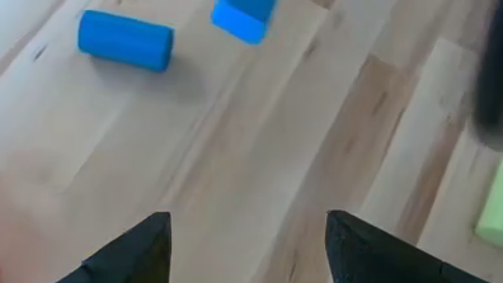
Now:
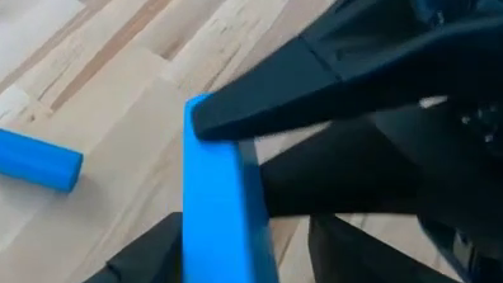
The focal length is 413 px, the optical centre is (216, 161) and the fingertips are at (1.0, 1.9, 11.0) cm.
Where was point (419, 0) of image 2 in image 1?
out of view
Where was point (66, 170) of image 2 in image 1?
[158, 46]
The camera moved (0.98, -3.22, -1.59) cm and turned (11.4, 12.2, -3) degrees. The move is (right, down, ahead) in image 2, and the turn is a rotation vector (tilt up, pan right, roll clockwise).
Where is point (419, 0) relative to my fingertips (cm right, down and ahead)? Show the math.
In image 1: out of view, so can't triangulate
Depth by eye ≈ 10.4 cm
Right of the camera = (x - centre x) × depth / focal length = (419 - 216) × 10.4 / 413 = 5.1 cm
Down from the camera = (y - centre y) × depth / focal length = (0 - 161) × 10.4 / 413 = -4.1 cm
Offset = (right, down, depth) - fingertips = (5.1, -4.1, 10.4) - (1.0, 1.9, 11.0) = (4.1, -6.0, -0.6) cm
Would the fingertips close on that exact spot? no
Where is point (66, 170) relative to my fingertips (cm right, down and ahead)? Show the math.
In image 1: (158, 46)
Lens distortion: small
Without the rotation = (158, 46) rotated by (-11.4, -12.2, 3) degrees = (72, 122)
Disparity in y = 122 - 170 = -48 px
Pixels from centre = 122 - 161 = -39 px
Depth = (focal length × move down - pixels from centre × move ahead) / disparity = (413 × (-3.22) - (-39) × (-1.59)) / (-48) = (-1329.86 - 62.01) / (-48) = -1391.87 / (-48) = 29.0 cm
Right of the camera = (x - centre x) × depth / focal length = (66 - 216) × 29.0 / 413 = -10.5 cm
Down from the camera = (y - centre y) × depth / focal length = (170 - 161) × 29.0 / 413 = 0.6 cm
Offset = (right, down, depth) - fingertips = (-10.5, 0.6, 29.0) - (1.0, 1.9, 11.0) = (-11.5, -1.3, 18.0) cm
Would the fingertips close on that exact spot? no
